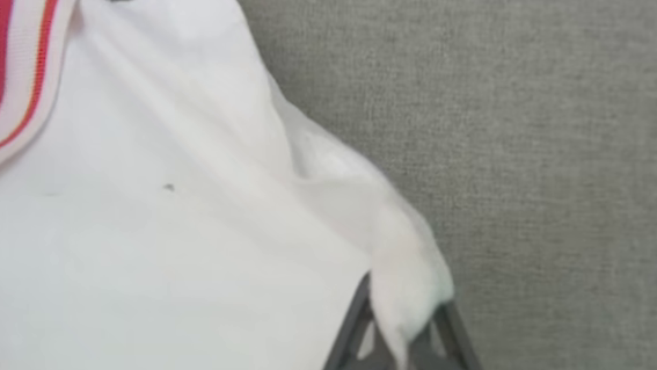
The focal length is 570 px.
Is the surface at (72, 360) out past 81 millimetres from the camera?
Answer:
yes
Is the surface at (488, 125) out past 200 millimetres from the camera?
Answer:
no
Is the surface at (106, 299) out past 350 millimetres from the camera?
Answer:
no
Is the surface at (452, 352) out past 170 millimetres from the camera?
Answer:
no
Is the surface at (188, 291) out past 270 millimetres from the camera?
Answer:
no
